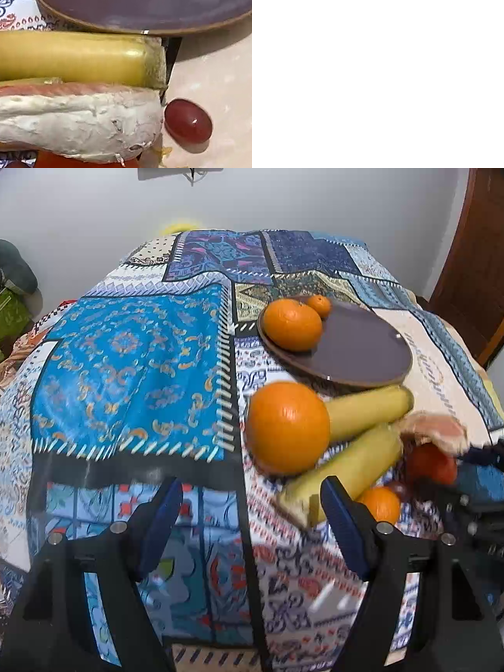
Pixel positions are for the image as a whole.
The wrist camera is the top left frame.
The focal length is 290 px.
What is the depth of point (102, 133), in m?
0.09
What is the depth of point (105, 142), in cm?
9.1
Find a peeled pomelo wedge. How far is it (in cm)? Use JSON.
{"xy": [60, 123], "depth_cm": 8.4}
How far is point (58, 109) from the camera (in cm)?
8.3
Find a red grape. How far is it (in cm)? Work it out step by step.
Position in the image: (187, 122)
Endpoints: (178, 140), (196, 104)
Size in pixels = √((196 − 178)² + (140 − 104)²) = 40 px
True size ≈ 2.0 cm
Distance from the camera = focal length × true size ÷ size in pixels = 290 × 2.0 ÷ 40 = 14.5 cm
